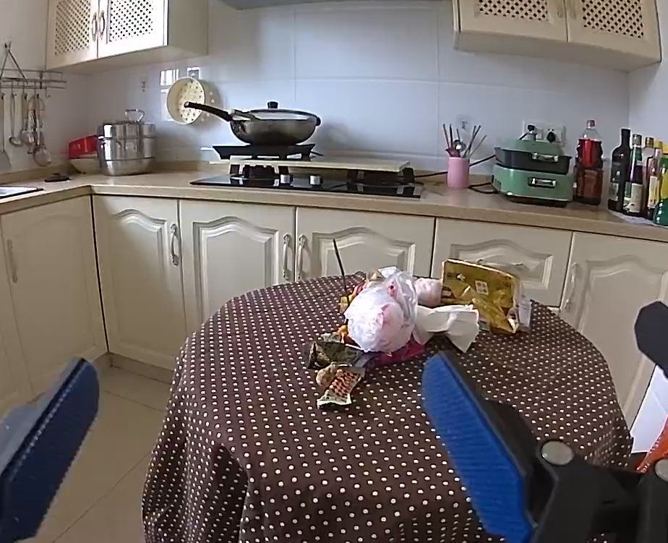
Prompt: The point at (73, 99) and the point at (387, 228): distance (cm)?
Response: Approximately 174 cm

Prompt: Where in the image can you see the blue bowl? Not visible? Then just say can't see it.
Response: can't see it

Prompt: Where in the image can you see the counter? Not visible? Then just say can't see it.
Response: (328, 198)

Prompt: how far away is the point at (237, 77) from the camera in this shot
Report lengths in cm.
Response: Approximately 178 cm

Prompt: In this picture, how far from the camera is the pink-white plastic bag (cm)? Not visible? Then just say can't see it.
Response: Approximately 49 cm

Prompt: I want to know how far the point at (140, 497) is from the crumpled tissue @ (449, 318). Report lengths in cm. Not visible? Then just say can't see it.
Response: Approximately 103 cm

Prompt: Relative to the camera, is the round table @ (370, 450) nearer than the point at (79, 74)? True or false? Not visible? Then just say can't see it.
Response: True

